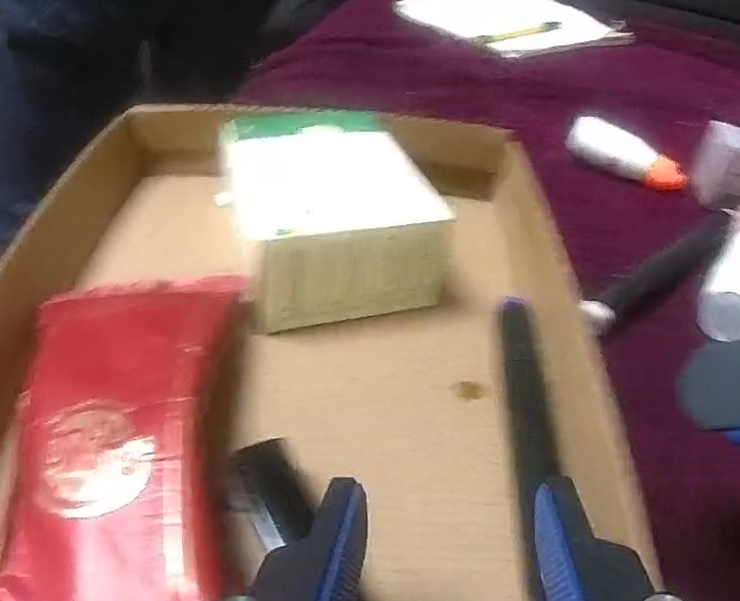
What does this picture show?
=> A gripper reaches over an open cardboard box containing a red packet, a carton and some dark items, with more objects lying on the maroon cloth around it.
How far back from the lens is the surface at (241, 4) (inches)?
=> Looks like 26.9 in.
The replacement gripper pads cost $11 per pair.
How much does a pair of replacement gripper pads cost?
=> $11
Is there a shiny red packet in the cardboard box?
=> Yes, on the left side.
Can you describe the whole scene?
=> A shallow cardboard box sits on a dark maroon cloth, holding a shiny red packet, a white and green carton and a couple of dark objects. Outside it on the right are a white bottle with an orange cap, a dark stick-like object and a few other items, with white paper and a yellow pen or pencil at the top. Two dark gripper fingers with blue inner sides show at the bottom edge.
